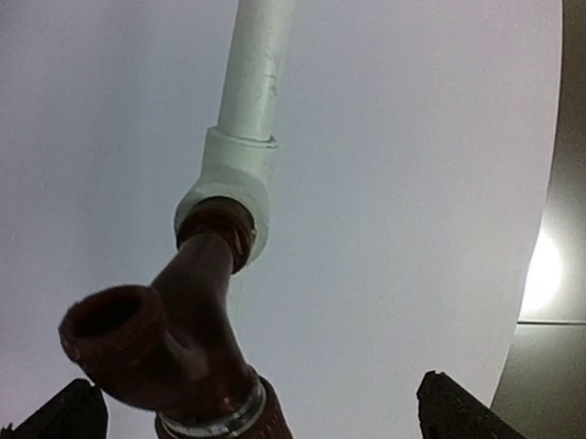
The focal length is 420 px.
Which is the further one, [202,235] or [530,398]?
[530,398]

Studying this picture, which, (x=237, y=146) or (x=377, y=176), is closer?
(x=237, y=146)

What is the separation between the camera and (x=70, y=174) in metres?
0.518

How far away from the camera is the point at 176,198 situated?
0.548m

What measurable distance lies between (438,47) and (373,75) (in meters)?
0.122

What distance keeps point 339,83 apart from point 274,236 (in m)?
0.230

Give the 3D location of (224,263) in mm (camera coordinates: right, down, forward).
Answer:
(-21, 14, 127)

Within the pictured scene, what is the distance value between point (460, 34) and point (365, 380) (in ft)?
1.843

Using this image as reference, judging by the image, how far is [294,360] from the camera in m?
0.606

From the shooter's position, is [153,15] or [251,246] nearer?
[251,246]

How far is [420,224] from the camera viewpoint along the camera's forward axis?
0.610 m

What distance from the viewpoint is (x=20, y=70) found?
1.588 feet

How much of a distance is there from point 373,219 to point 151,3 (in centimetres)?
43.9

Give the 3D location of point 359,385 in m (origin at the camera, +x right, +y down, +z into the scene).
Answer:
(0.107, 0.263, 0.630)

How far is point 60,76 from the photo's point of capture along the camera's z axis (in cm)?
49.7

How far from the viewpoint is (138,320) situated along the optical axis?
0.230ft

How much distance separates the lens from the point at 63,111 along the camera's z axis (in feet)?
1.656
